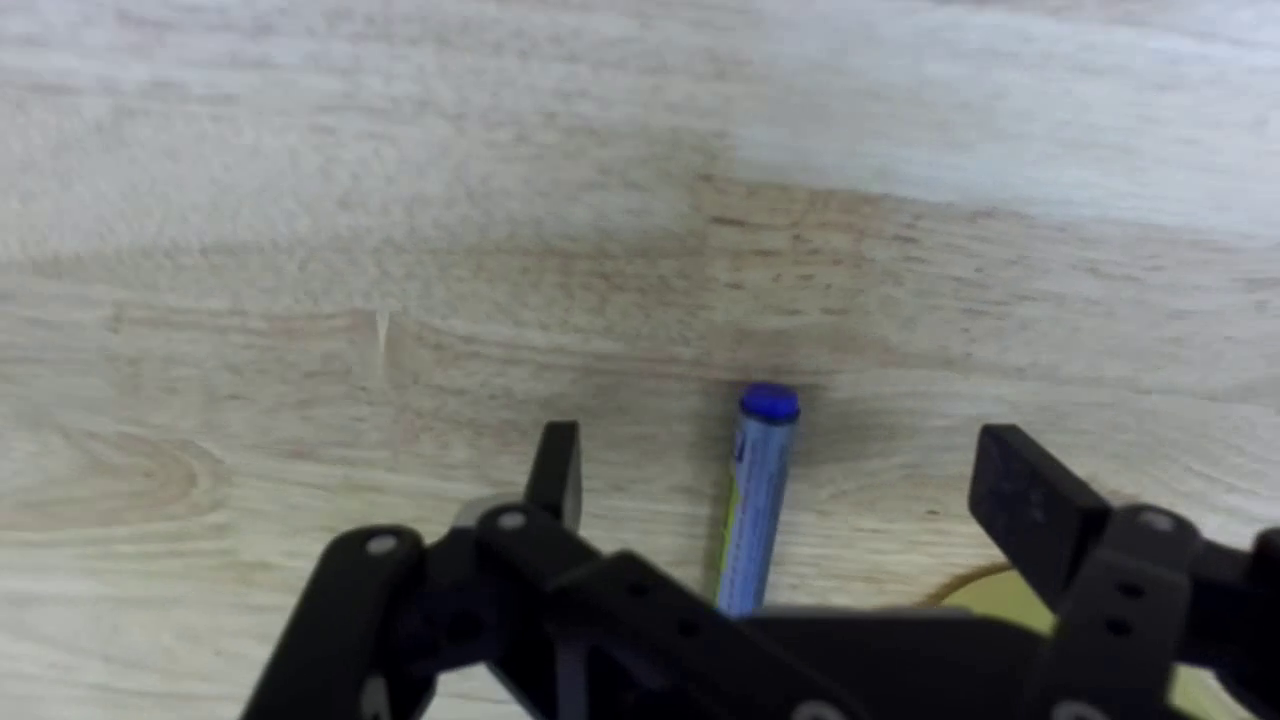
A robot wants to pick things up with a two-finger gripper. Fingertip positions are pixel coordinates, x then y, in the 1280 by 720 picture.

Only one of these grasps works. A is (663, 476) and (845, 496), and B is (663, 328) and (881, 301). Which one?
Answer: A

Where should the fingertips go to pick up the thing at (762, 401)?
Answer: [[694, 492], [812, 501]]

